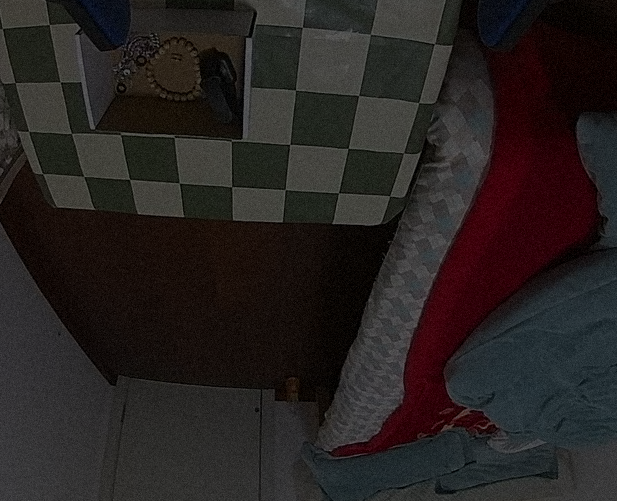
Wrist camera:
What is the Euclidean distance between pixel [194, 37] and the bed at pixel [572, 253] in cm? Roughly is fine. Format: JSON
{"value_cm": 66}
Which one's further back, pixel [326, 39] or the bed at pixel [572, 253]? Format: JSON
{"value": "bed at pixel [572, 253]"}
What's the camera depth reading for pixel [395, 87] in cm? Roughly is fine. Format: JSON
{"value_cm": 46}
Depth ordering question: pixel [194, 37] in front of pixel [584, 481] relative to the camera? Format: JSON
{"value": true}
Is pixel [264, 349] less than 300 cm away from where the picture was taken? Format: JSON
{"value": true}
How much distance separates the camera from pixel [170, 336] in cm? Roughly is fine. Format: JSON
{"value_cm": 186}
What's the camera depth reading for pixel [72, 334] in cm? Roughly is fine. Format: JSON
{"value_cm": 175}
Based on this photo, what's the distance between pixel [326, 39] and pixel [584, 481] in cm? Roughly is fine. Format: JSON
{"value_cm": 275}
